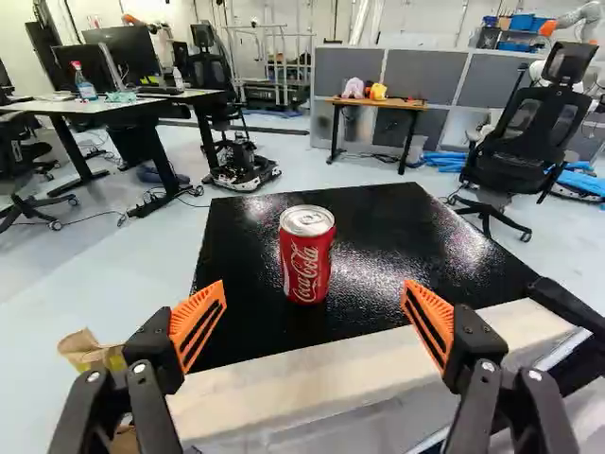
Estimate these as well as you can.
In this picture, how far from the camera is the spot at x=504, y=379? Use meters. Tell me briefly.
Answer: The range from the camera to the spot at x=504, y=379 is 0.10 meters.
Does the gap between the lens and the spot at x=243, y=143 exceed 3.7 meters?
Answer: No.
Given 2 meters, is the spot at x=265, y=147 nearer the camera than that?
Answer: No.
Check whether the distance from the camera to the spot at x=454, y=66 exceeds 4 meters.
Answer: No.
how far away is the spot at x=454, y=66 from the spot at x=243, y=143
Use meters. Tell me briefly.
Answer: The spot at x=243, y=143 and the spot at x=454, y=66 sit about 2.39 meters from each other.
